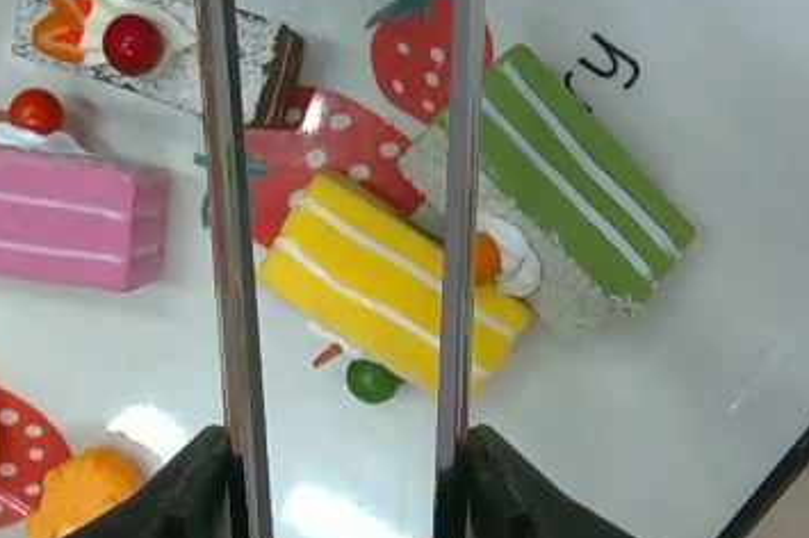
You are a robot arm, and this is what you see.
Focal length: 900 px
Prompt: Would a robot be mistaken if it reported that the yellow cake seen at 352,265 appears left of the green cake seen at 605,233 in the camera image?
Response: no

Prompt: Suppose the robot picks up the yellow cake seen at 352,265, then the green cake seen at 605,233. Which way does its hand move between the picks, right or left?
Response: right

